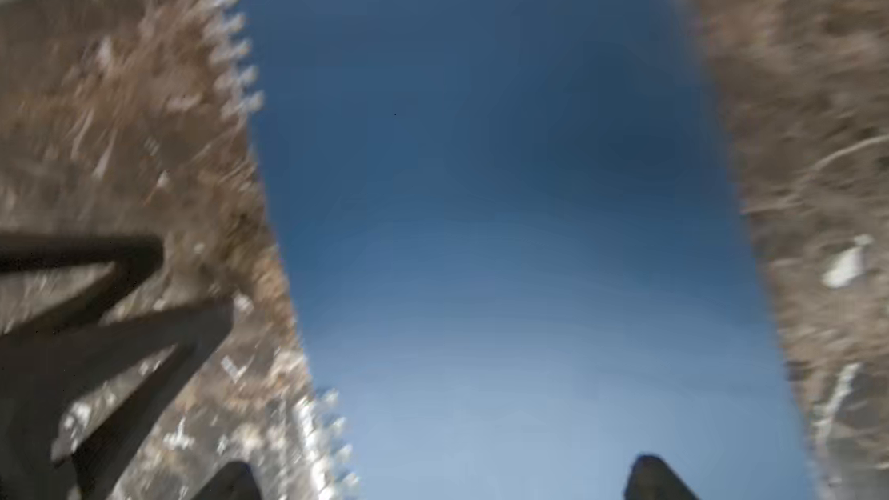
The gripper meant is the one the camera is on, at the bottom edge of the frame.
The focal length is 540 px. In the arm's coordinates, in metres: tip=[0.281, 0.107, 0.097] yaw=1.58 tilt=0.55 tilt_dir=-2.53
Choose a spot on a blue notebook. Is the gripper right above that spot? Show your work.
Blue notebook: pixel (537, 326)
Going straight down, the gripper lands at: (530, 342)
Offset right in the picture ≈ 0.002 m
Offset up in the picture ≈ 0.005 m
Picture right, in the arm's axes = (cos(yaw), sin(yaw)) = (cos(1.58), sin(1.58)) = (-0.009, 1.000)
Picture up, in the arm's axes = (-sin(yaw), cos(yaw)) = (-1.000, -0.009)
Move = offset right × picture right + offset up × picture up = 0.002 × (-0.009, 1.000) + 0.005 × (-1.000, -0.009) = (-0.005, 0.002) m
New position = tip + move = (0.281, 0.107) + (-0.005, 0.002) = (0.276, 0.109) m
Length of the move = √((-0.005)² + 0.002²) = 0.005 m
Lined up (within 0.02 m)? 0.005 < 0.02, so yes
